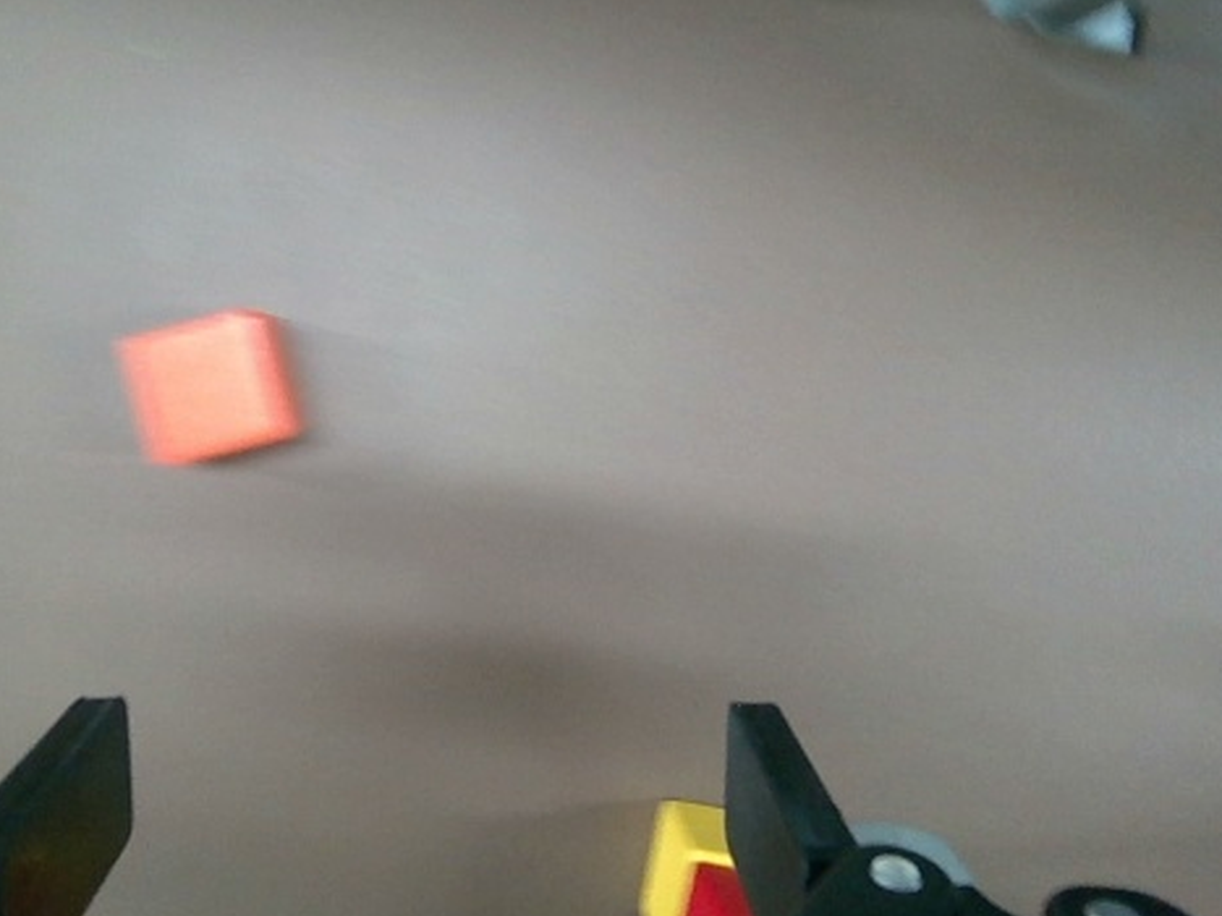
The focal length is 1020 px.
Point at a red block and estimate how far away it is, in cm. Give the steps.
Pixel: (210, 388)
Endpoints: (193, 319), (227, 454)
Span in the image = √((227 - 193)² + (454 - 319)²) = 139 px
Actual span ≈ 5.2 cm
Depth = focal length × actual span / span in the image = 1020 × 5.2 / 139 = 38.2 cm
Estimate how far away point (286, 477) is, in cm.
42.5
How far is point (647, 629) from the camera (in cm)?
43.2
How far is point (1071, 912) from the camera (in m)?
0.098
